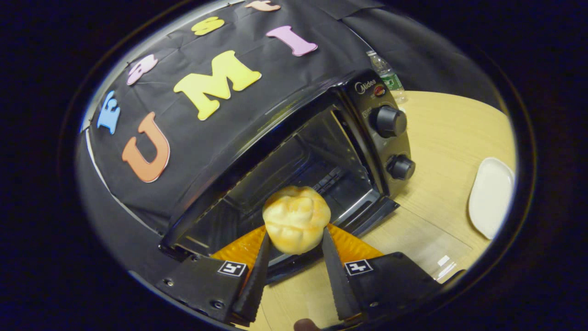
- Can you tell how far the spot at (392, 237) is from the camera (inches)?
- ~6.0 in
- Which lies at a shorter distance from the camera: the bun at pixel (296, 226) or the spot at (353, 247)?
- the spot at (353, 247)
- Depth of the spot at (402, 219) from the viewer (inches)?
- ~6.3 in
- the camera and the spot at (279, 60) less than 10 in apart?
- no
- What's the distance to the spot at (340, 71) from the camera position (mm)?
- ~587 mm
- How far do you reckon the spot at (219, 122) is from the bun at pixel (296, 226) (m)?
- ~0.619 m
